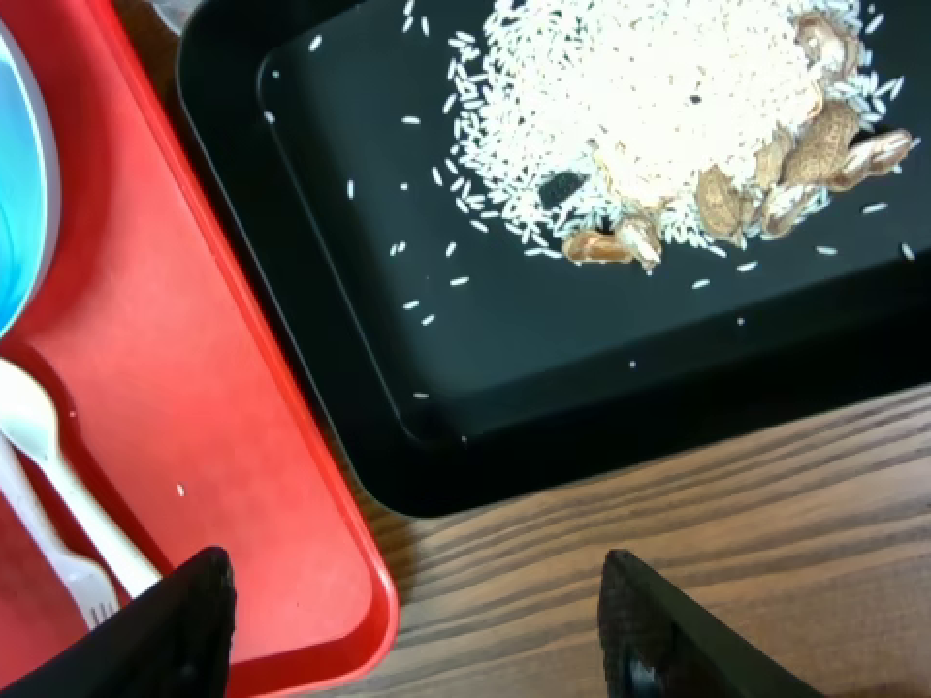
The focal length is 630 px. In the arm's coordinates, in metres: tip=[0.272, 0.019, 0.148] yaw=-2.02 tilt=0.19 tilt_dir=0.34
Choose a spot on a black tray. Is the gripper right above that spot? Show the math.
Black tray: pixel (544, 413)
Spot straight below the gripper: (473, 322)
Offset right in the picture ≈ 0.029 m
Offset up in the picture ≈ -0.036 m
Picture right, in the arm's axes = (cos(yaw), sin(yaw)) = (cos(-2.02), sin(-2.02)) = (-0.434, -0.901)
Picture up, in the arm's axes = (-sin(yaw), cos(yaw)) = (0.901, -0.434)
Move = offset right * picture right + offset up * picture up = 0.029 * (-0.434, -0.901) + (-0.036) * (0.901, -0.434) = (-0.045, -0.011) m
Goal = tip + move = (0.272, 0.019) + (-0.045, -0.011) = (0.227, 0.008) m
Length of the move = sqrt((-0.045)^2 + (-0.011)^2) = 0.046 m
Lined up (within 0.02 m)? 0.046 >= 0.02, so no
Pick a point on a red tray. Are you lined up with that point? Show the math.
Red tray: pixel (142, 340)
Spot straight below the gripper: (473, 322)
Offset right in the picture ≈ -0.141 m
Offset up in the picture ≈ -0.015 m
Picture right, in the arm's axes = (cos(yaw), sin(yaw)) = (cos(-2.02), sin(-2.02)) = (-0.434, -0.901)
Picture up, in the arm's axes = (-sin(yaw), cos(yaw)) = (0.901, -0.434)
Move = offset right * picture right + offset up * picture up = -0.141 * (-0.434, -0.901) + (-0.015) * (0.901, -0.434) = (0.048, 0.134) m
Goal = tip + move = (0.272, 0.019) + (0.048, 0.134) = (0.320, 0.153) m
Length of the move = sqrt(0.048^2 + 0.134^2) = 0.142 m
Lined up (within 0.02 m)? 0.142 >= 0.02, so no
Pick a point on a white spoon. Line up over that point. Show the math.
White spoon: pixel (18, 404)
Spot straight below the gripper: (473, 322)
Offset right in the picture ≈ -0.201 m
Offset up in the picture ≈ -0.045 m
Picture right, in the arm's axes = (cos(yaw), sin(yaw)) = (cos(-2.02), sin(-2.02)) = (-0.434, -0.901)
Picture up, in the arm's axes = (-sin(yaw), cos(yaw)) = (0.901, -0.434)
Move = offset right * picture right + offset up * picture up = -0.201 * (-0.434, -0.901) + (-0.045) * (0.901, -0.434) = (0.047, 0.201) m
Goal = tip + move = (0.272, 0.019) + (0.047, 0.201) = (0.319, 0.220) m
Length of the move = sqrt(0.047^2 + 0.201^2) = 0.206 m
Lined up already (within 0.02 m)? 0.206 >= 0.02, so no
